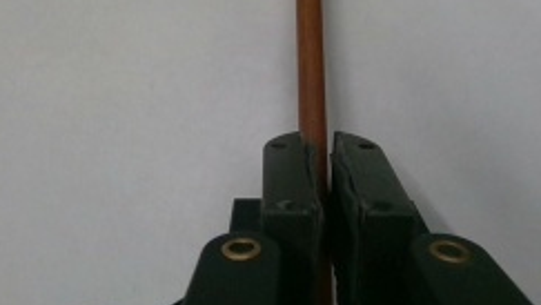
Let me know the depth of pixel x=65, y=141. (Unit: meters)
0.133 meters
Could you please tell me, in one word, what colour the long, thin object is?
Brown
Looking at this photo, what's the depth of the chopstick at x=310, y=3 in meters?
0.137 meters
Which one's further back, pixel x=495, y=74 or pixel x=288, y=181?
pixel x=495, y=74
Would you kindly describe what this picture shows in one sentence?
A dark two-jawed gripper has a slender brown rod between its jaws, against a plain pale grey background.
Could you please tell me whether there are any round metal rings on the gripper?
Yes, there are.
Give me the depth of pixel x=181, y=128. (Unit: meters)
0.131 meters
